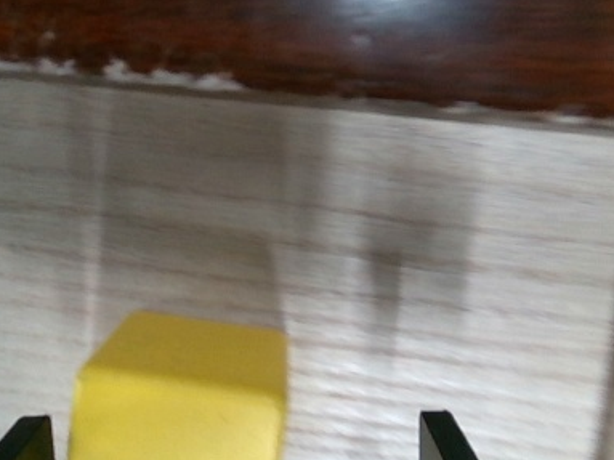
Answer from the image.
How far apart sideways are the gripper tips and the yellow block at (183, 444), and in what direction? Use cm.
1.0 centimetres to the left
